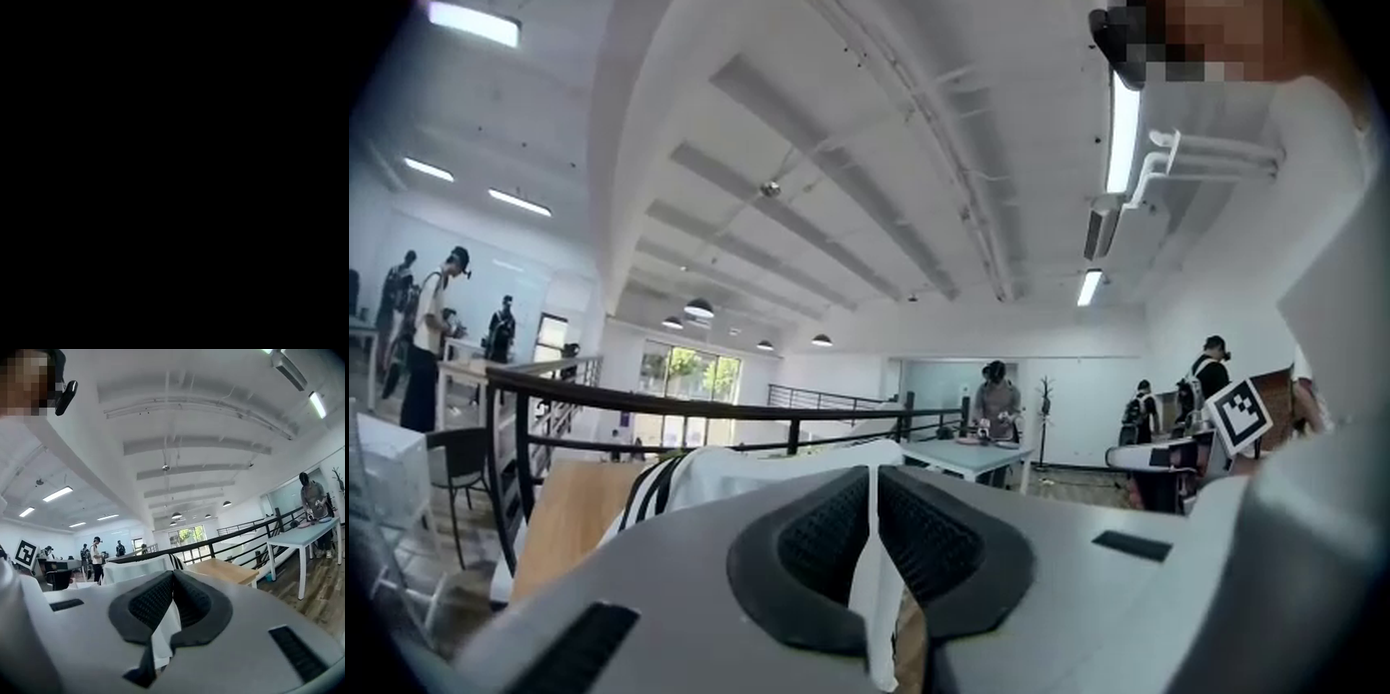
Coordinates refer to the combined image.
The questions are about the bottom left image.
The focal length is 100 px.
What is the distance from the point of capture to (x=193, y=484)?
17.355ft

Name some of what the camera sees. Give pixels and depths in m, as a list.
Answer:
- garment (133, 568): 0.342 m

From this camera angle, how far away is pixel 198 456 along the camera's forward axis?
324.0 cm

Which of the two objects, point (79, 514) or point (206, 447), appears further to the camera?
point (79, 514)

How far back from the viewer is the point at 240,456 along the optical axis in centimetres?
335.6

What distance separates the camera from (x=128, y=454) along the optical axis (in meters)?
2.331

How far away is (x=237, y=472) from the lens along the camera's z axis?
446.9cm

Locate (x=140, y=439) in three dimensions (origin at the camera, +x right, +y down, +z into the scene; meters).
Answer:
(-0.799, -2.080, 2.097)

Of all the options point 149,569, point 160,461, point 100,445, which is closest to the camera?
point 149,569

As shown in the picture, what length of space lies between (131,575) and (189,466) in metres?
4.317

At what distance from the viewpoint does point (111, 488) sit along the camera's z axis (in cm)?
161.6

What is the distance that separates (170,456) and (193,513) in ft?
16.627

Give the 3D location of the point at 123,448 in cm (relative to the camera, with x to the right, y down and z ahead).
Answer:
(-130.9, -191.6, 218.8)

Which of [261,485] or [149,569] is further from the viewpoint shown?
[261,485]

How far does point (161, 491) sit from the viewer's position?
519.5 centimetres

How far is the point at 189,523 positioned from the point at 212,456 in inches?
192.82

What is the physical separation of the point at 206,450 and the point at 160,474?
189.3cm

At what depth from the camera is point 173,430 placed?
203.7cm
